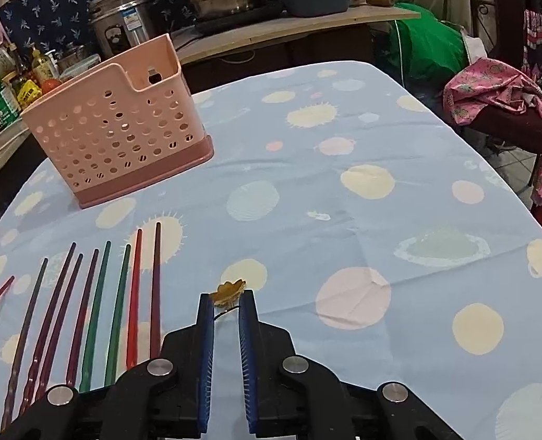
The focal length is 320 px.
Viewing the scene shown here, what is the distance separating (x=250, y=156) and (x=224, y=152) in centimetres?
3.6

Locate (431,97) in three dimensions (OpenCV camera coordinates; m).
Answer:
(0.570, -0.421, 0.972)

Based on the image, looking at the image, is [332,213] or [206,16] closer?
[332,213]

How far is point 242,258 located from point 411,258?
12.5 centimetres

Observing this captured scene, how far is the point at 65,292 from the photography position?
25.7 cm

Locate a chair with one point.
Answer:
(513, 126)

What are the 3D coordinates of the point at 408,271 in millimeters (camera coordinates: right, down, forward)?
(93, 34, 202)

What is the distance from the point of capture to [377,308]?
18.9 cm

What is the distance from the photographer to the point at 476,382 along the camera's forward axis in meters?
0.138

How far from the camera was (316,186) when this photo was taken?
0.283 metres

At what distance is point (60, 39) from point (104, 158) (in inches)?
48.74

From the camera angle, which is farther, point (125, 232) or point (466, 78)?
point (466, 78)

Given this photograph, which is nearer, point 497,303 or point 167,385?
point 167,385

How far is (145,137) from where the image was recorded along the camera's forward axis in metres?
0.324

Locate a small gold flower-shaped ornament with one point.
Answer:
[231,292]

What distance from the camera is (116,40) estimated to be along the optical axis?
860 millimetres

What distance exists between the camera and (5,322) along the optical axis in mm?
240

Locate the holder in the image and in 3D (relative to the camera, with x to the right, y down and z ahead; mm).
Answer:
[120, 130], at (-157, -97, 308)

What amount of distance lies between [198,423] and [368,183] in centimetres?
24.5

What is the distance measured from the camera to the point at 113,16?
80.8cm
